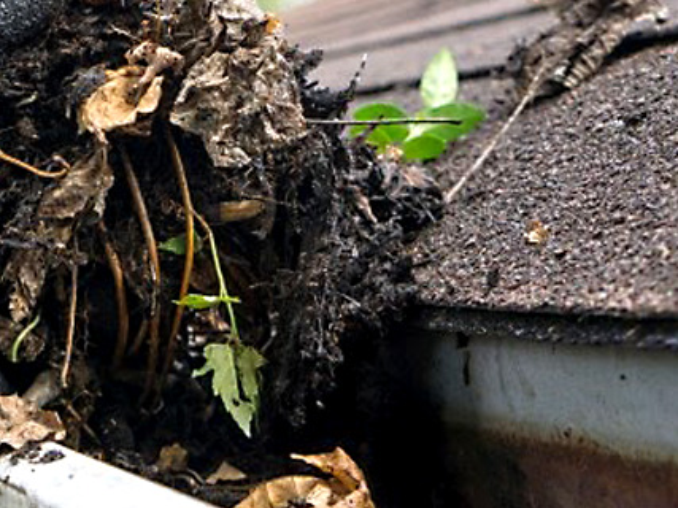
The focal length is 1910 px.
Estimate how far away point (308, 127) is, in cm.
62.8
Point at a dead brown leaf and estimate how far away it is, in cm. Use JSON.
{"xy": [318, 505], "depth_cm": 58.7}
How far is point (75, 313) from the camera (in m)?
0.634
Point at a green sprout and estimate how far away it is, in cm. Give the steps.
Position in the image: (231, 353)
Opposite edges: (200, 219), (248, 435)
Span in the image = √((248 − 200)² + (435 − 219)²) = 221 px
Real span ≈ 7.2 cm
Distance from the camera = focal length × real span ÷ span in the image = 1910 × 7.2 ÷ 221 = 62.2 cm
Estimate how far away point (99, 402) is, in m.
0.651
